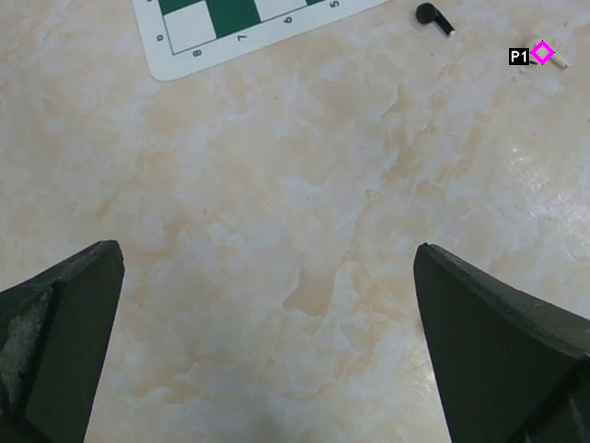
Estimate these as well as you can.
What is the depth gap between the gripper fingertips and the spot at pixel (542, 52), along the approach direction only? 211 mm
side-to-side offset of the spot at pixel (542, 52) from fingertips 187 mm right
